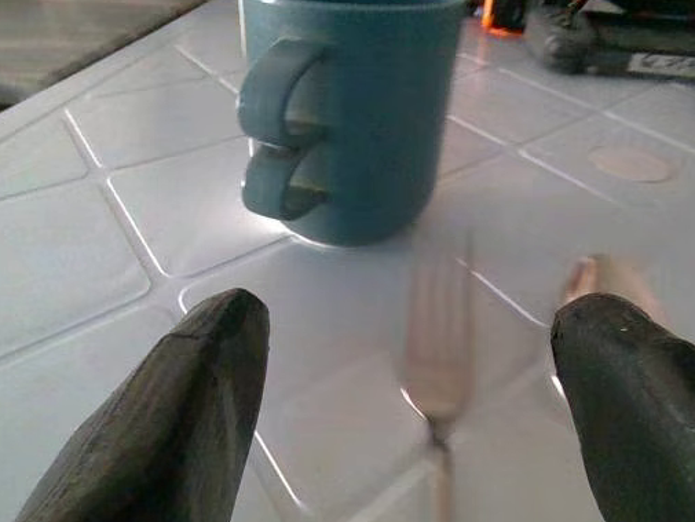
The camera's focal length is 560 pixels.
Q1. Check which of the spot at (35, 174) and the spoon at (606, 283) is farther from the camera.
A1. the spot at (35, 174)

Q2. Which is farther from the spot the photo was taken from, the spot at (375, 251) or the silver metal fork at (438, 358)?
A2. the spot at (375, 251)

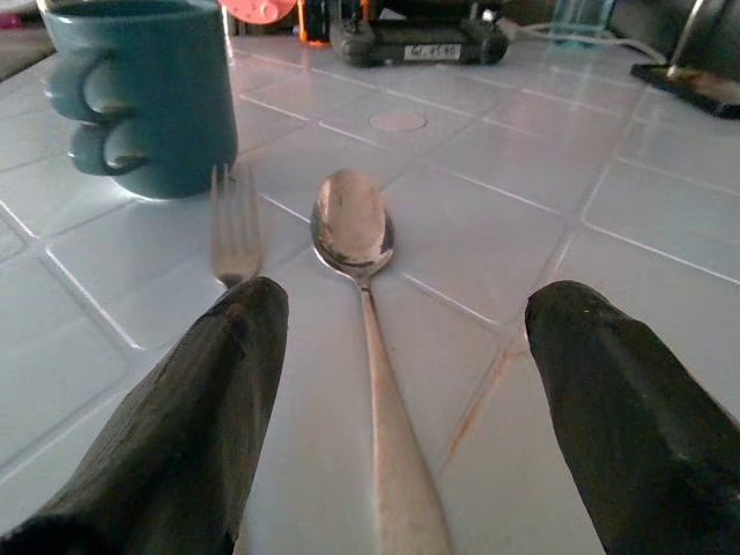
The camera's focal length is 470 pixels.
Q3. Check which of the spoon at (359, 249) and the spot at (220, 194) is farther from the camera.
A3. the spot at (220, 194)

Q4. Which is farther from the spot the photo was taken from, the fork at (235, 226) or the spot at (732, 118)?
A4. the spot at (732, 118)

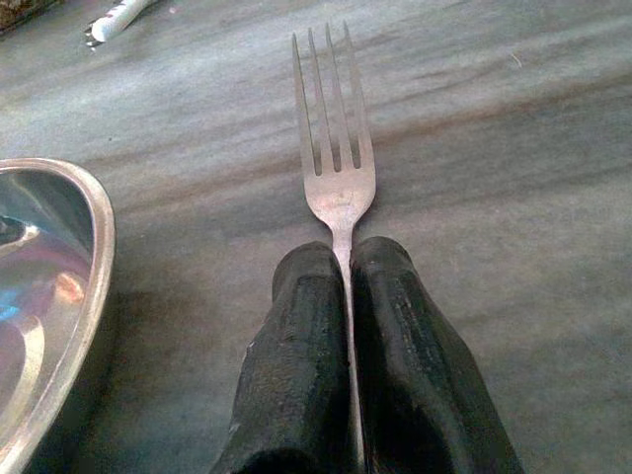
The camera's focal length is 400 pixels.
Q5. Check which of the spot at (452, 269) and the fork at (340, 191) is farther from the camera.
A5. the fork at (340, 191)

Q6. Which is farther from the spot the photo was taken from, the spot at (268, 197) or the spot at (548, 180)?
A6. the spot at (268, 197)

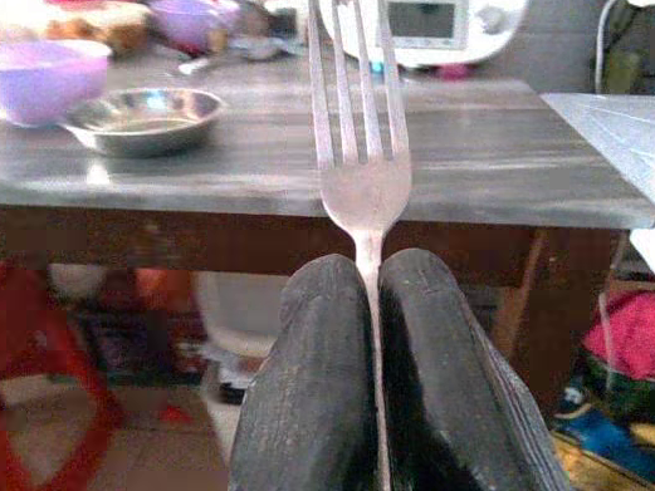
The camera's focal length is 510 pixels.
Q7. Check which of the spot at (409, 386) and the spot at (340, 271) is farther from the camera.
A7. the spot at (340, 271)

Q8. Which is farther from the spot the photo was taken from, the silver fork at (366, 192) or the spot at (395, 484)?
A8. the silver fork at (366, 192)

